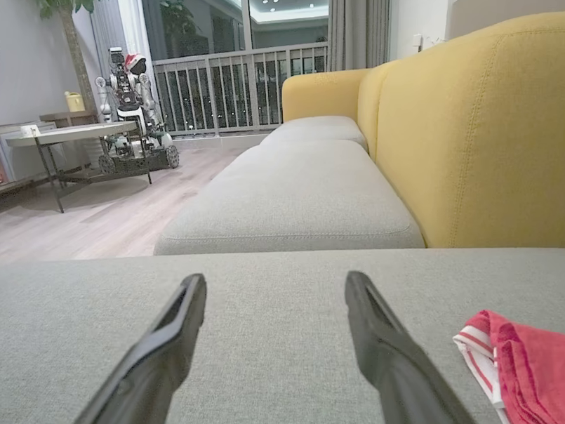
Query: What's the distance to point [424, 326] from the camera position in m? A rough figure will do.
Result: 0.3
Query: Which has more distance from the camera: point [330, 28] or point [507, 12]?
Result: point [330, 28]
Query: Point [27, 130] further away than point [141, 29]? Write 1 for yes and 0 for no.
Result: 0
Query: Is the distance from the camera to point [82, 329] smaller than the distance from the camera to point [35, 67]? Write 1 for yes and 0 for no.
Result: 1
